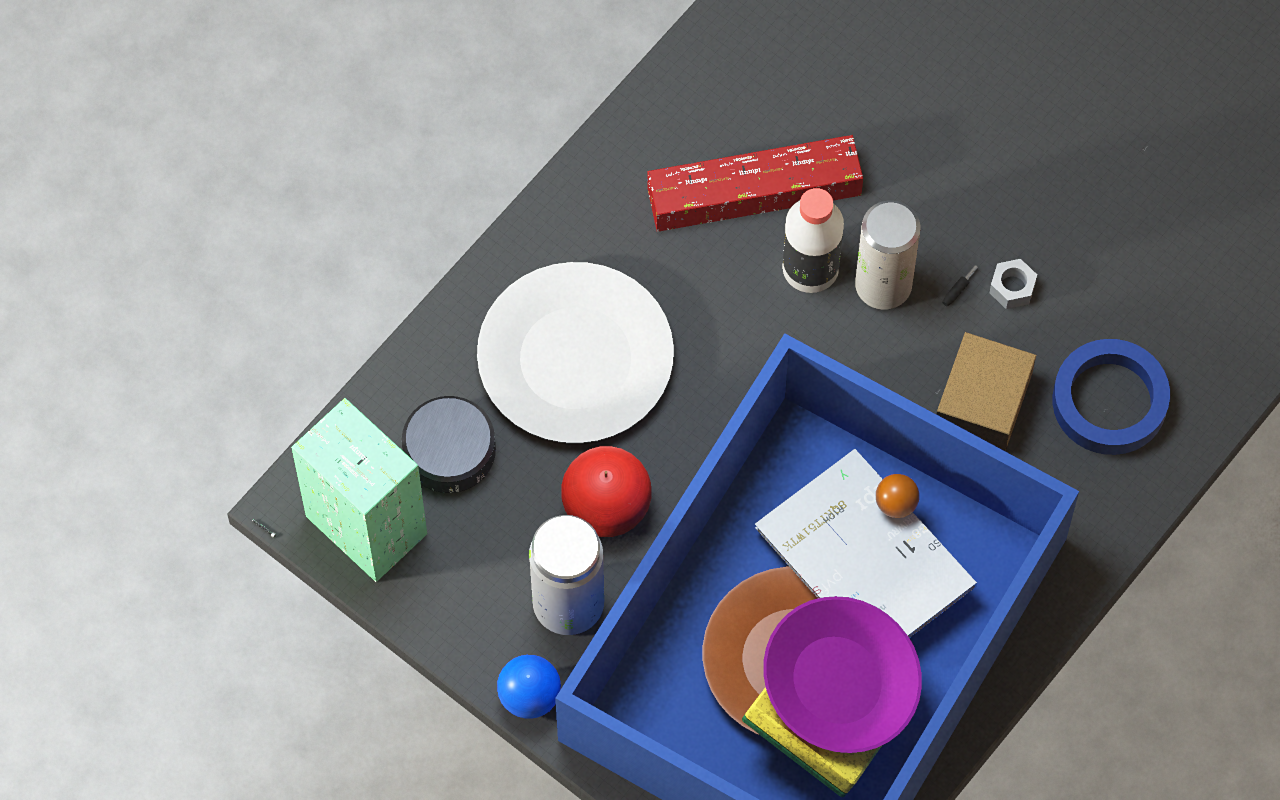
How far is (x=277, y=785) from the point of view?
4.591 metres

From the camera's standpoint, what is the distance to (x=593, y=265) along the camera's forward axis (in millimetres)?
3871

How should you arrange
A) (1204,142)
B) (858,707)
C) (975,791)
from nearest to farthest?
(858,707), (1204,142), (975,791)

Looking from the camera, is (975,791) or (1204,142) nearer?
(1204,142)

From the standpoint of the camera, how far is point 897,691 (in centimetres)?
366.8

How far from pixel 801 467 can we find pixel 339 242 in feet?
3.849

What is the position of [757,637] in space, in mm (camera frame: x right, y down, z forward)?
(106, 214, 3743)

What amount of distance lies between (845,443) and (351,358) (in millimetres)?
1103

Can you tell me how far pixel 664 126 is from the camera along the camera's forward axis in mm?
3947

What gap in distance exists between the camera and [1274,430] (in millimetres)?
4753

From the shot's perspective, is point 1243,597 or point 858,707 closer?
point 858,707

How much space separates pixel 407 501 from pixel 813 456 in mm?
391

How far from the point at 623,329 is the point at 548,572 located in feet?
1.089

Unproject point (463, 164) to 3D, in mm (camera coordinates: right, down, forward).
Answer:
(-207, -277, 4882)

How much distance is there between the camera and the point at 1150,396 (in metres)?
3.838

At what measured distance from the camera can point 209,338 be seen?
4.797 metres

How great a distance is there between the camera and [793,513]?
376.7 centimetres
